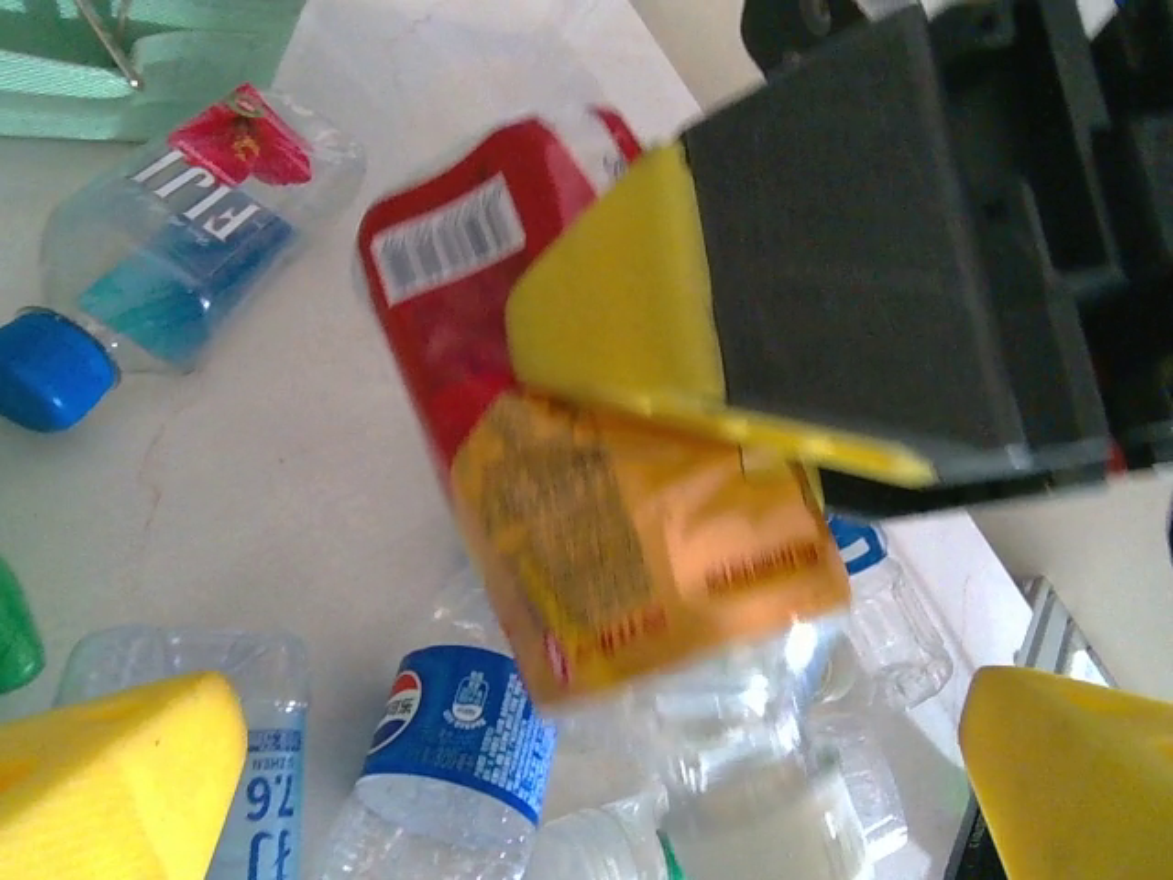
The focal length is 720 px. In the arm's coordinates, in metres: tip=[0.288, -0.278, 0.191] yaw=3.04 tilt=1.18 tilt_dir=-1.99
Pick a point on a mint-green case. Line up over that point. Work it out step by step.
Mint-green case: at (193, 50)
Spot straight below the gripper: (299, 818)
Offset right in the picture: about -0.097 m
Offset up in the picture: about 0.238 m
Picture right, in the arm's axes = (cos(yaw), sin(yaw)) = (cos(3.04), sin(3.04)) = (-0.995, 0.101)
Picture up, in the arm's axes = (-sin(yaw), cos(yaw)) = (-0.101, -0.995)
Move = offset right * picture right + offset up * picture up = -0.097 * (-0.995, 0.101) + 0.238 * (-0.101, -0.995) = (0.072, -0.247) m
Target = tip + move = (0.288, -0.278) + (0.072, -0.247) = (0.360, -0.525) m
Length of the move = sqrt(0.072^2 + (-0.247)^2) = 0.257 m
Already lined up (within 0.02 m)? 0.257 >= 0.02, so no
